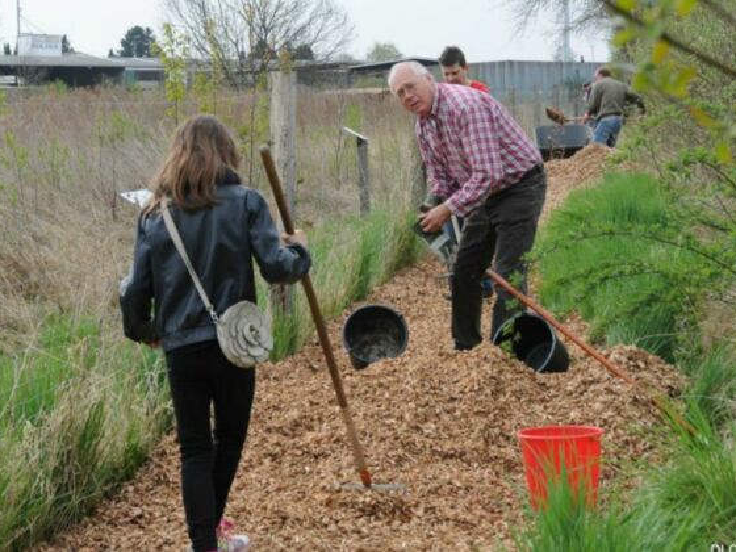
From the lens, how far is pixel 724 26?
9646 mm

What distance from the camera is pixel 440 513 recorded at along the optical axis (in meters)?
4.84

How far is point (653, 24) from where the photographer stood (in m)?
1.04

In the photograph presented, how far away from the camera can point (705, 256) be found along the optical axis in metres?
5.17

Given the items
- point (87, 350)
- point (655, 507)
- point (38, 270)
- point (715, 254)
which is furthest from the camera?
point (38, 270)

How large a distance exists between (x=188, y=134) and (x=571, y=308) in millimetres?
4270

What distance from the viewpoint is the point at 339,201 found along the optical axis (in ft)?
49.3

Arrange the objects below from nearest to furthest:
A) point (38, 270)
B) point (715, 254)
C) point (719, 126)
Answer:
point (719, 126) < point (715, 254) < point (38, 270)

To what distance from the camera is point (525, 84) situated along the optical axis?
145ft

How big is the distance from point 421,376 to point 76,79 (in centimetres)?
6563

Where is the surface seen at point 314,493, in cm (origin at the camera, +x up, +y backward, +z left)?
(-90, -524, 22)

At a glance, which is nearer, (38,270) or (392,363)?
(392,363)

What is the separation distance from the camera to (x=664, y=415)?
15.4 feet

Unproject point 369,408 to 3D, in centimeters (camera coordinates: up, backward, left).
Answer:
(-66, -638, -1)

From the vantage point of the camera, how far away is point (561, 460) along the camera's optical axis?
3.69 metres

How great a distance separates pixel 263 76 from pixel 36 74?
35469 mm

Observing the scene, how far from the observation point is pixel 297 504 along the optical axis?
514 centimetres

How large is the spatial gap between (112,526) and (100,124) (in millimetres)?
8158

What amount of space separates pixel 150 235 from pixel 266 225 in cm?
39

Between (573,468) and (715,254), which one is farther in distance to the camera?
(715,254)

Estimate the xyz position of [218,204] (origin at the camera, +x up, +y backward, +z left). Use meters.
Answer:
(0.24, -4.22, 0.50)

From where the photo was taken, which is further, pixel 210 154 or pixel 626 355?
pixel 626 355

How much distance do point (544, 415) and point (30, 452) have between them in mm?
2443
